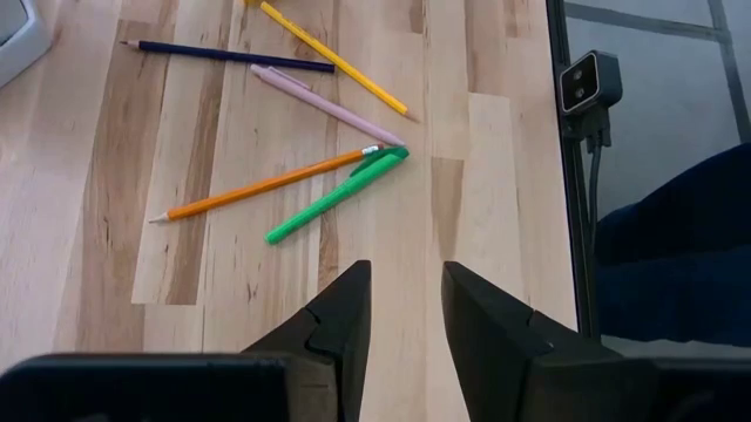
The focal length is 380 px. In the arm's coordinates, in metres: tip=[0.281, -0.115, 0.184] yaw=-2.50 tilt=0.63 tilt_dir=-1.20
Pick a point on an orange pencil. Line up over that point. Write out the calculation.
Orange pencil: at (212, 203)
Spot straight below the gripper: (343, 302)
Offset right in the picture ≈ -0.105 m
Offset up in the picture ≈ 0.075 m
Picture right, in the arm's axes = (cos(yaw), sin(yaw)) = (cos(-2.50), sin(-2.50)) = (-0.801, -0.598)
Picture up, in the arm's axes = (-sin(yaw), cos(yaw)) = (0.598, -0.801)
Move = offset right × picture right + offset up × picture up = -0.105 × (-0.801, -0.598) + 0.075 × (0.598, -0.801) = (0.129, 0.003) m
Goal = tip + move = (0.281, -0.115) + (0.129, 0.003) = (0.410, -0.112) m
Distance to move = √(0.129² + 0.003²) = 0.129 m
Lined up to begin with (within 0.02 m)? 0.129 ≥ 0.02, so no
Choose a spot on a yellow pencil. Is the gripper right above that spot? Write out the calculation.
Yellow pencil: at (335, 59)
Spot straight below the gripper: (343, 302)
Offset right in the picture ≈ -0.014 m
Offset up in the picture ≈ 0.214 m
Picture right, in the arm's axes = (cos(yaw), sin(yaw)) = (cos(-2.50), sin(-2.50)) = (-0.801, -0.598)
Picture up, in the arm's axes = (-sin(yaw), cos(yaw)) = (0.598, -0.801)
Move = offset right × picture right + offset up × picture up = -0.014 × (-0.801, -0.598) + 0.214 × (0.598, -0.801) = (0.139, -0.163) m
Goal = tip + move = (0.281, -0.115) + (0.139, -0.163) = (0.420, -0.278) m
Distance to move = √(0.139² + (-0.163)²) = 0.214 m
Lined up (within 0.02 m)? 0.214 ≥ 0.02, so no
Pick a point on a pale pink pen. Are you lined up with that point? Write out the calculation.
Pale pink pen: at (272, 76)
Spot straight below the gripper: (343, 302)
Offset right in the picture ≈ -0.067 m
Offset up in the picture ≈ 0.190 m
Picture right, in the arm's axes = (cos(yaw), sin(yaw)) = (cos(-2.50), sin(-2.50)) = (-0.801, -0.598)
Picture up, in the arm's axes = (-sin(yaw), cos(yaw)) = (0.598, -0.801)
Move = offset right × picture right + offset up × picture up = -0.067 × (-0.801, -0.598) + 0.190 × (0.598, -0.801) = (0.167, -0.112) m
Goal = tip + move = (0.281, -0.115) + (0.167, -0.112) = (0.448, -0.227) m
Distance to move = √(0.167² + (-0.112)²) = 0.201 m
Lined up (within 0.02 m)? 0.201 ≥ 0.02, so no
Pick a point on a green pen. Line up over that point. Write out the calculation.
Green pen: at (384, 160)
Spot straight below the gripper: (343, 302)
Offset right in the picture ≈ 0.030 m
Offset up in the picture ≈ 0.117 m
Picture right, in the arm's axes = (cos(yaw), sin(yaw)) = (cos(-2.50), sin(-2.50)) = (-0.801, -0.598)
Picture up, in the arm's axes = (-sin(yaw), cos(yaw)) = (0.598, -0.801)
Move = offset right × picture right + offset up × picture up = 0.030 × (-0.801, -0.598) + 0.117 × (0.598, -0.801) = (0.046, -0.112) m
Goal = tip + move = (0.281, -0.115) + (0.046, -0.112) = (0.327, -0.227) m
Distance to move = √(0.046² + (-0.112)²) = 0.121 m
Lined up to begin with (within 0.02 m)? 0.121 ≥ 0.02, so no
